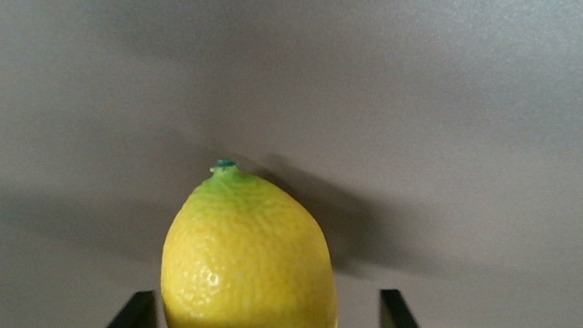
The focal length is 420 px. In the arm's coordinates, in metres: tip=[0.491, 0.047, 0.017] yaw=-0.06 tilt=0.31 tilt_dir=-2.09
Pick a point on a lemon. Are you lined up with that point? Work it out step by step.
Lemon: pixel (249, 282)
Going straight down, the gripper lands at: (269, 299)
Error right in the image ~ 0.001 m
Error up in the image ~ 0.036 m
Image right, in the arm's axes = (cos(yaw), sin(yaw)) = (cos(-0.06), sin(-0.06)) = (0.998, -0.060)
Image up, in the arm's axes = (-sin(yaw), cos(yaw)) = (0.060, 0.998)
Move = error right * image right + error up * image up = 0.001 * (0.998, -0.060) + 0.036 * (0.060, 0.998) = (0.003, 0.036) m
Target = tip + move = (0.491, 0.047) + (0.003, 0.036) = (0.494, 0.083) m
Length of the move = sqrt(0.003**2 + 0.036**2) = 0.036 m
Lined up (within 0.02 m)? 0.036 >= 0.02, so no
